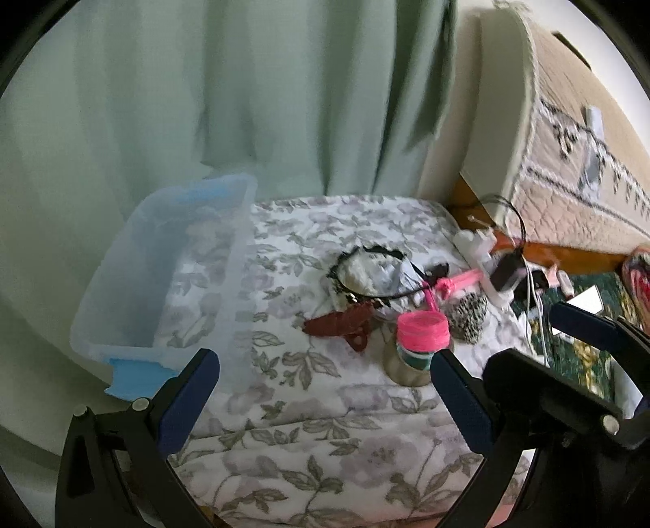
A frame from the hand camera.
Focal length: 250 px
how far is the pink strap at <459, 280> from the dark red hair clip at <345, 325> in real life
Measure in centimetres. Reply in plain English.
Straight-line distance, the dark red hair clip at <345, 325> to the pink strap at <459, 280>: 23.4 cm.
depth from camera for the floral bedspread at <309, 406>
Measure in centimetres. Use a full sentence.
Along the camera's viewing axis, the floral bedspread at <309, 406> is 27.8 cm out.
Which is farther out, the spot at <222, 225> or the green curtain at <244, 102>? Use a full sentence.
Of the spot at <222, 225> and the green curtain at <244, 102>, the more distant from the viewpoint is the spot at <222, 225>.
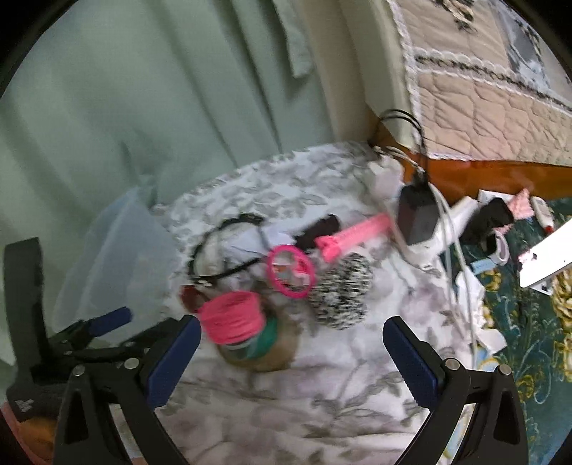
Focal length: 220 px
how far is the spot at <379, 233> from the spot at <260, 272> in real life
Measure in centimetres. Reply in plain English.
Straight-line distance, the spot at <260, 272> to the spot at <379, 233>: 16.9 cm.
depth from camera for the scrunchie at <340, 292>
Measure in centimetres. Use a full sentence.
Along the camera's viewing axis, the scrunchie at <340, 292> is 23.0 cm out.
Which is farther out, the spot at <351, 381> or the spot at <254, 233>? Use a full sentence.
Of the spot at <351, 381> and the spot at <254, 233>, the more distant from the viewpoint is the spot at <254, 233>.
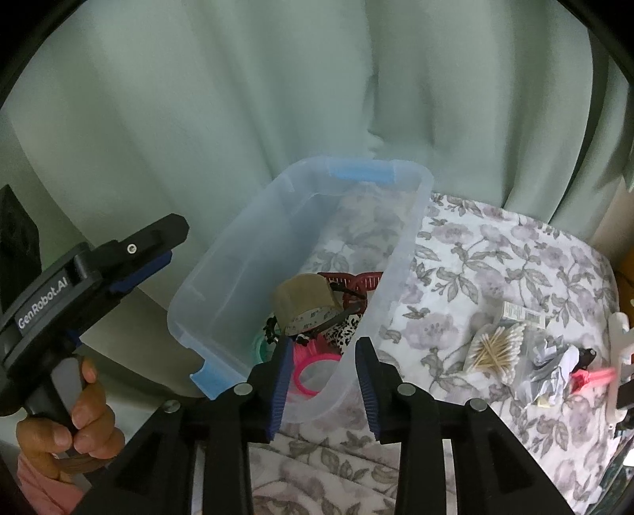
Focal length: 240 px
how far is the floral cloth at <495, 253> from the brown tape roll at <305, 303> in real life
Measure in centimetres. Reply in plain English.
Straight-line distance, the brown tape roll at <305, 303> to the floral cloth at <495, 253>: 32.6 cm.
depth from camera for the small white label at <522, 312>
Measure in centimetres. Use a full sentence.
Along the camera's viewing axis, the small white label at <522, 312> is 22.8 cm out.
Which is farther out, the floral cloth at <495, 253> or the brown tape roll at <305, 303>? Use a full sentence.
Of the floral cloth at <495, 253> and the brown tape roll at <305, 303>, the more distant from the viewpoint is the floral cloth.
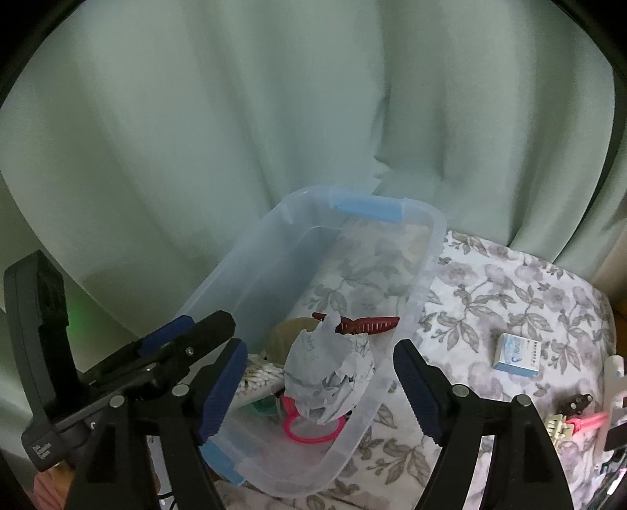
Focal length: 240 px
how far is the floral cloth at <509, 283> from the spot at <227, 193> in real life
Measure in centimetres. Reply in plain English.
Straight-line distance, the spot at <227, 193> to the floral cloth at <509, 283>: 47.5 cm.
depth from camera for the spot at <468, 327>
Measure in centimetres. Use a full sentence.
Along the camera's viewing axis, the spot at <468, 327> is 30.0 cm out.
Which is farther out, the crumpled grey paper ball at <329, 372> or the pale green curtain at <274, 117>? Use a full sentence.
Of the crumpled grey paper ball at <329, 372> and the pale green curtain at <274, 117>, the more distant from the viewpoint is the pale green curtain.
